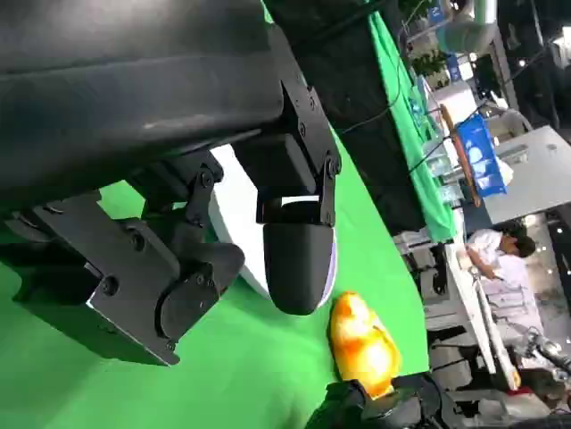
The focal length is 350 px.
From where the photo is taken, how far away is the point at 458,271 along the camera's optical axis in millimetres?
1143

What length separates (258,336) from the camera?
25.7 cm

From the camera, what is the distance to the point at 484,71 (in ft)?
15.704

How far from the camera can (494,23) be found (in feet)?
4.218

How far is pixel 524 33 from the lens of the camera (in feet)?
14.639

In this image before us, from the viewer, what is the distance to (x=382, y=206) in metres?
1.023

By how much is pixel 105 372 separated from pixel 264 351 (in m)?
0.123

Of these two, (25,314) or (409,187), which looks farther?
(409,187)

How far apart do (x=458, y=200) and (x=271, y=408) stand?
3.309 feet

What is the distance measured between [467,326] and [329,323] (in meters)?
1.045

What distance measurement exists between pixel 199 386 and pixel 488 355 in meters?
1.384

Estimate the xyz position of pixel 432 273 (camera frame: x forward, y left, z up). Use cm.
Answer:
(329.4, -133.3, -54.0)

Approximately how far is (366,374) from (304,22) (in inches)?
30.58

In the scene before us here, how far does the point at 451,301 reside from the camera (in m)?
1.191

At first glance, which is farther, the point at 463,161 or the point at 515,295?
the point at 515,295

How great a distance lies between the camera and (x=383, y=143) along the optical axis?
0.922 meters

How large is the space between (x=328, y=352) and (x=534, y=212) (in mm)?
1203

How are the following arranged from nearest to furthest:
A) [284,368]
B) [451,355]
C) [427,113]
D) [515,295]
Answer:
1. [284,368]
2. [427,113]
3. [451,355]
4. [515,295]

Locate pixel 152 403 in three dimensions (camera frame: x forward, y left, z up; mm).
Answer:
(170, 68, -92)

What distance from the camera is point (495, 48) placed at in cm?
462.6

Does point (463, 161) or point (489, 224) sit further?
point (489, 224)

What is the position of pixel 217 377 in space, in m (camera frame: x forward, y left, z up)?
(0.211, 0.044, -0.098)

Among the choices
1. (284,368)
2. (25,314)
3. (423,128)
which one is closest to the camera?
(25,314)
